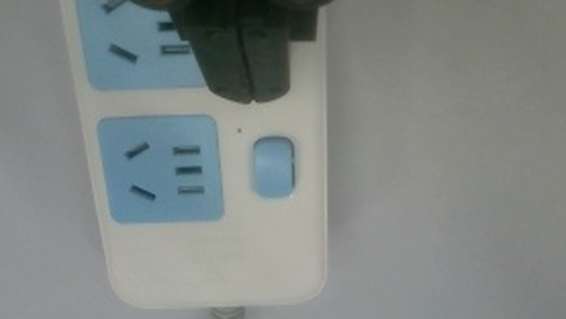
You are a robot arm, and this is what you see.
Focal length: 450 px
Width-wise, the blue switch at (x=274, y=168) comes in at 1.2 centimetres.
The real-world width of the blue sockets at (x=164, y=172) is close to 3.4 centimetres.
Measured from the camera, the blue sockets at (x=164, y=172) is 13.1 centimetres away.
